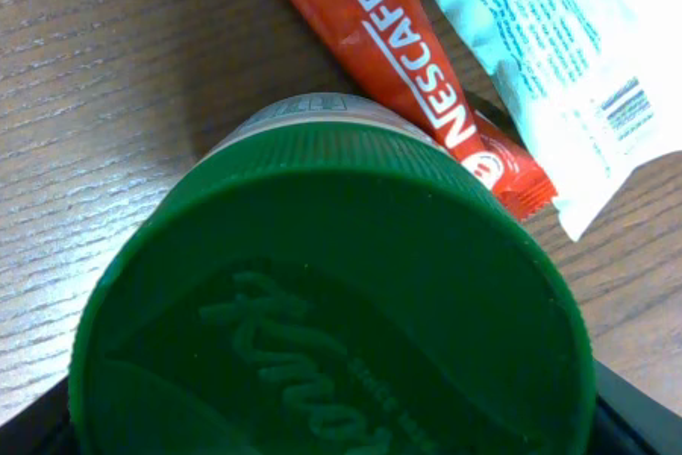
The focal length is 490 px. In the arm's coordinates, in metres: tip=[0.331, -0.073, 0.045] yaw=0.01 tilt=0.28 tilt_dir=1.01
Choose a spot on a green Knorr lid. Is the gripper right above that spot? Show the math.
Green Knorr lid: at (331, 308)
Going straight down, the gripper lands at: (290, 264)
Error right in the image ≈ -0.002 m
Error up in the image ≈ 0.024 m (as if seen from straight overhead; perspective puts the point's pixel below the landing spot)
Image right, in the arm's axes = (cos(yaw), sin(yaw)) = (cos(0.01), sin(0.01)) = (1.000, 0.010)
Image up, in the arm's axes = (-sin(yaw), cos(yaw)) = (-0.010, 1.000)
Move = error right × image right + error up × image up = -0.002 × (1.000, 0.010) + 0.024 × (-0.010, 1.000) = (-0.002, 0.024) m
Goal = tip + move = (0.331, -0.073) + (-0.002, 0.024) = (0.329, -0.049) m
Length of the move = √((-0.002)² + 0.024²) = 0.024 m
Lined up (within 0.02 m)? 0.024 ≥ 0.02, so no
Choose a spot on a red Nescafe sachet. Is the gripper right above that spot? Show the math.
Red Nescafe sachet: at (399, 49)
Going straight down, the gripper lands at: (290, 264)
Error right in the image ≈ 0.027 m
Error up in the image ≈ 0.062 m
Image right, in the arm's axes = (cos(yaw), sin(yaw)) = (cos(0.01), sin(0.01)) = (1.000, 0.010)
Image up, in the arm's axes = (-sin(yaw), cos(yaw)) = (-0.010, 1.000)
Move = error right × image right + error up × image up = 0.027 × (1.000, 0.010) + 0.062 × (-0.010, 1.000) = (0.026, 0.062) m
Goal = tip + move = (0.331, -0.073) + (0.026, 0.062) = (0.357, -0.011) m
Length of the move = √(0.026² + 0.062²) = 0.067 m
Lined up (within 0.02 m)? 0.067 ≥ 0.02, so no
